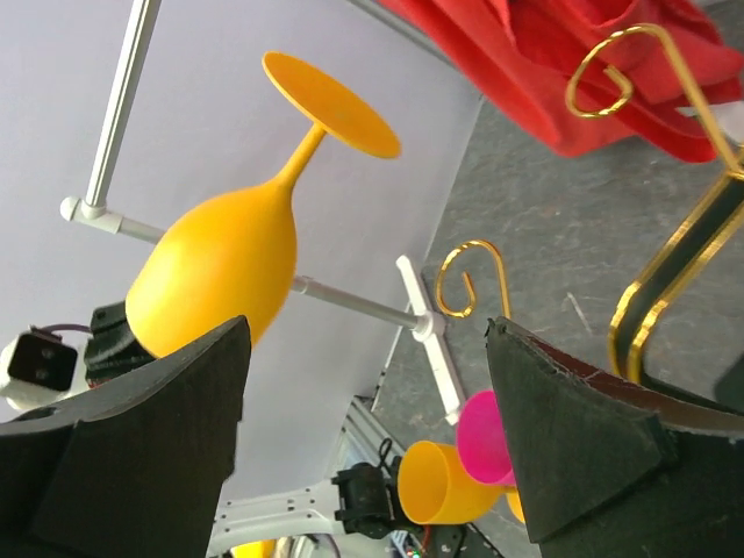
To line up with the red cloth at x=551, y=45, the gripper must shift right.
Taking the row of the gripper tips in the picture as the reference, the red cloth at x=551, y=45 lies above it.
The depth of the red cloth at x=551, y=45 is 30 centimetres.
